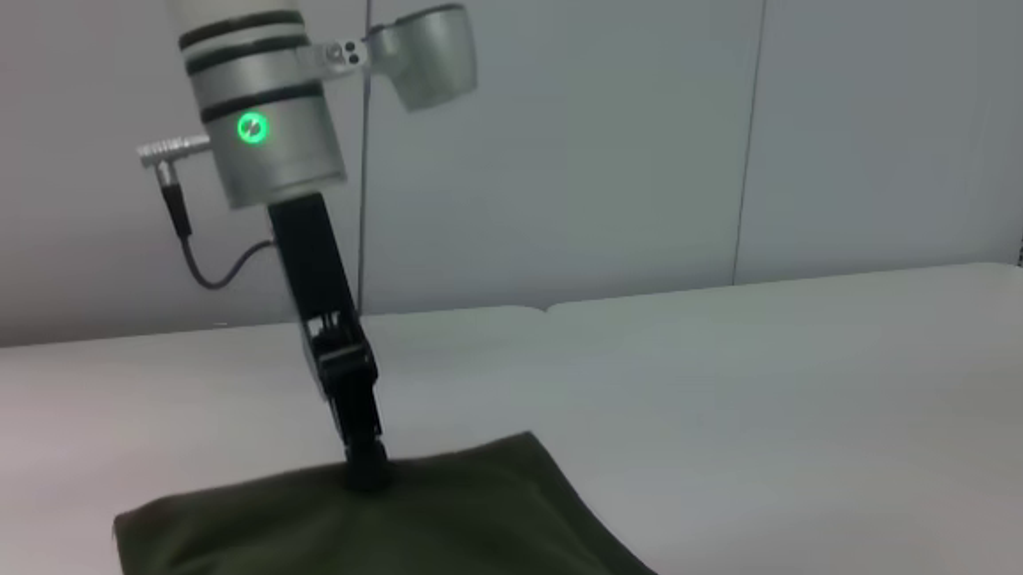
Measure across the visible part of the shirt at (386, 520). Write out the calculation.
Actual size ≈ 24.5 cm
Opposite edges: (116, 520), (598, 520)
Apparent size = 598 - 116 = 482 px
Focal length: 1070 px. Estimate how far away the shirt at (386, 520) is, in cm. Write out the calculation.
Distance from the camera = focal length · actual size / apparent size = 1070 · 24.5 / 482 = 54.4 cm
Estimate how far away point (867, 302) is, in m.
1.044
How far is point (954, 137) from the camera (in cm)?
117.2
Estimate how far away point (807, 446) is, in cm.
70.3
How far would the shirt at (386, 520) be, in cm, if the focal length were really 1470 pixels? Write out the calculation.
Distance from the camera = focal length · actual size / apparent size = 1470 · 24.5 / 482 = 74.7 cm
